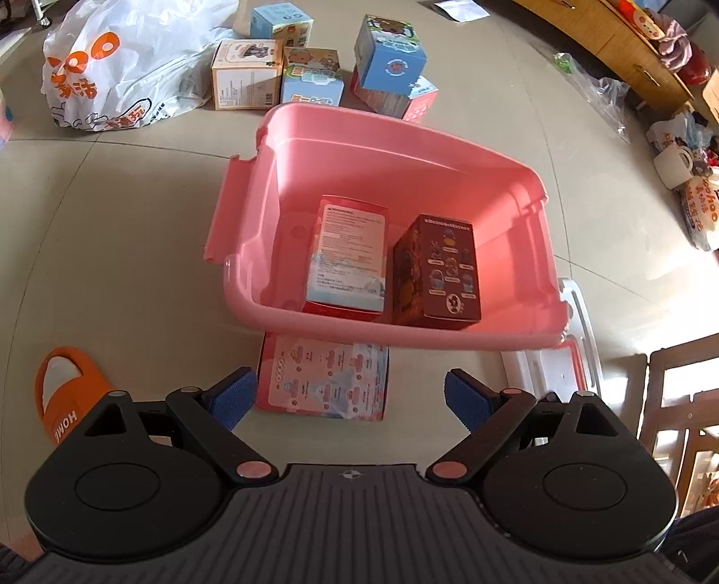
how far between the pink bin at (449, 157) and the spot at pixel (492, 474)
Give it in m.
Roughly 0.283 metres.
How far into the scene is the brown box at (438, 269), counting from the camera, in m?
0.291 metres or so.
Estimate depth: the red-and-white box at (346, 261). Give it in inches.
Roughly 11.7 inches from the viewpoint.
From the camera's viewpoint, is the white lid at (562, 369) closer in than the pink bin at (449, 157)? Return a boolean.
false
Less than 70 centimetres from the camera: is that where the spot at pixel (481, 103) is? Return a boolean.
true
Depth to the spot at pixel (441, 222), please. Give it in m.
Around 0.304 metres.
